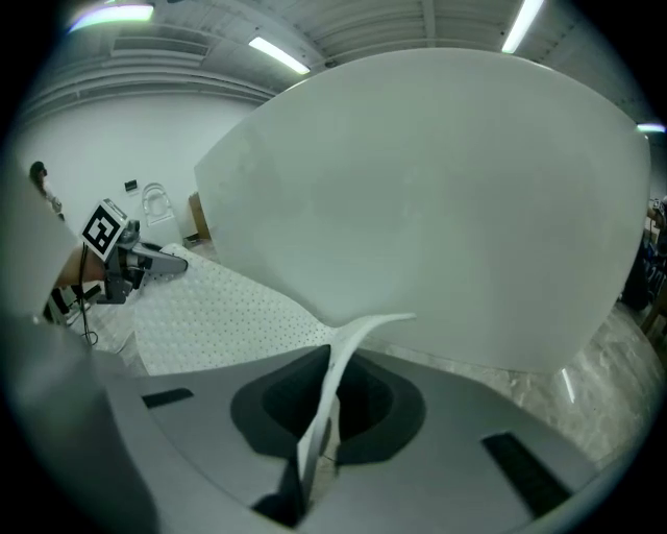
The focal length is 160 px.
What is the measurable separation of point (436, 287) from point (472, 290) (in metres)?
0.08

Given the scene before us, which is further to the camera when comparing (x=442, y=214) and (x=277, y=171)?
(x=277, y=171)

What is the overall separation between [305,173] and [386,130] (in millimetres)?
201

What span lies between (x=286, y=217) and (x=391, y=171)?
0.964 feet

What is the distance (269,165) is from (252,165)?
3.12 inches

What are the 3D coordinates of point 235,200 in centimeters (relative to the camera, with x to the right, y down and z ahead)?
(-37.5, -24.2, 49.3)

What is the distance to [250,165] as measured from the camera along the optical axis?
404 millimetres

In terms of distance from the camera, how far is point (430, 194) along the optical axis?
243 mm

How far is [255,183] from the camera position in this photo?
42.4 centimetres

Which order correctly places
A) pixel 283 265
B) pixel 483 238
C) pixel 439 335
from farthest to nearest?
pixel 283 265 > pixel 439 335 > pixel 483 238

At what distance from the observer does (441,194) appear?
23.5 centimetres

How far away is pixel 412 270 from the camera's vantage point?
31.0 centimetres

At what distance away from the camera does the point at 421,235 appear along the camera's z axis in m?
0.28

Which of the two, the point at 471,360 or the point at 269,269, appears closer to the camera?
the point at 471,360

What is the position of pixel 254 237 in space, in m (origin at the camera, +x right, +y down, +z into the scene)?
(-0.292, -0.104, 0.515)

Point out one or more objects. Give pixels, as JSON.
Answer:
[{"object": "dotted sheet", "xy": [207, 307]}]

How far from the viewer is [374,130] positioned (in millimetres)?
237

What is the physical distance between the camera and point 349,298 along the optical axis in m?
0.41
